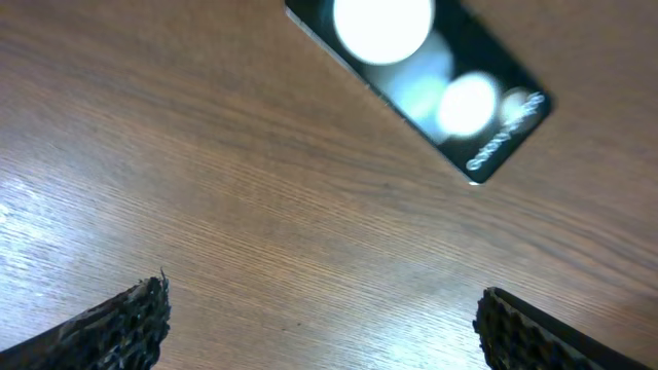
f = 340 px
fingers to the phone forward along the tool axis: 13.8 cm
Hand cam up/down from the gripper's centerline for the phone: up
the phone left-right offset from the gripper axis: right: 5.0 cm
